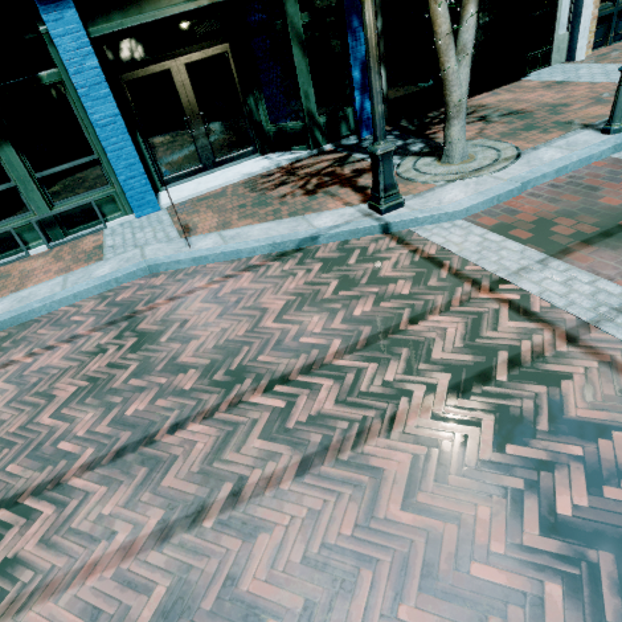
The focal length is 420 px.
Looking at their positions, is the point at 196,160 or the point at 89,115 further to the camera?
the point at 196,160

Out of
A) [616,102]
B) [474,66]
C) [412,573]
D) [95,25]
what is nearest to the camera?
[412,573]

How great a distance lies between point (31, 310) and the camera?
232 inches

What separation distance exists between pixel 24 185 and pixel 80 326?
3.67 metres

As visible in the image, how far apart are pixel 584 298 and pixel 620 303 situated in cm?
26

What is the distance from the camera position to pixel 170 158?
9.14 m

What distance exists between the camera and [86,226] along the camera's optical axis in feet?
26.6

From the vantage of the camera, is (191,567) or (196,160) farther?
(196,160)

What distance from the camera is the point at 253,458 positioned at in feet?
10.6

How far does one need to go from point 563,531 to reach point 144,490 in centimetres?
282

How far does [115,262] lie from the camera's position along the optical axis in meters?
6.64

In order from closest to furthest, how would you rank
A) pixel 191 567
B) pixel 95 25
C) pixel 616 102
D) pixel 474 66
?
pixel 191 567
pixel 616 102
pixel 95 25
pixel 474 66

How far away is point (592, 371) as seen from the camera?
3320mm

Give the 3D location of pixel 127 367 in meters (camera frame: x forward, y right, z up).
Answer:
(4.52, -2.03, -0.62)

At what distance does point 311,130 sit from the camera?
29.7ft

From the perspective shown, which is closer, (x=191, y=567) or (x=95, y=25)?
(x=191, y=567)

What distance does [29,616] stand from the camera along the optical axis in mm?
2516

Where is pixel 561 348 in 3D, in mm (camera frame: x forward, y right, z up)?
(3559, 2026, -317)

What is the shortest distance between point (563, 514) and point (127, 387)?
3.81 metres

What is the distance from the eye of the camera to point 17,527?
3.08 meters

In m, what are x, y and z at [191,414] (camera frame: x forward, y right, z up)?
(3.74, -1.10, -0.95)

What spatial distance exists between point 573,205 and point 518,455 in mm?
3851

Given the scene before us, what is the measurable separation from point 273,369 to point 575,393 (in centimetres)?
244
